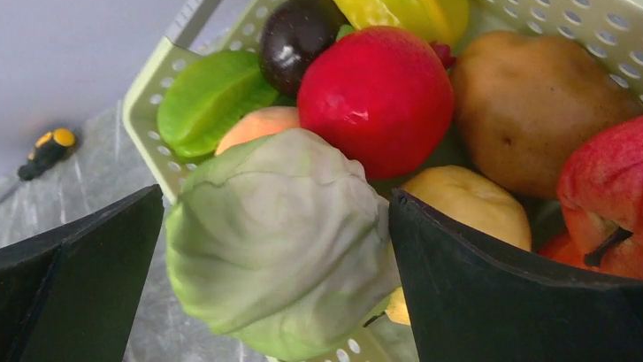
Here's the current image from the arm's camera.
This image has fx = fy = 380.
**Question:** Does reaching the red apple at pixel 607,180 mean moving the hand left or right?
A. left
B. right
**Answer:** B.

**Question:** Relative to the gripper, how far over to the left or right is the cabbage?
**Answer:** 0.4 cm right

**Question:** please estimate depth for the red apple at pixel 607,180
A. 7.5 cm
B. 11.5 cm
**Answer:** B.

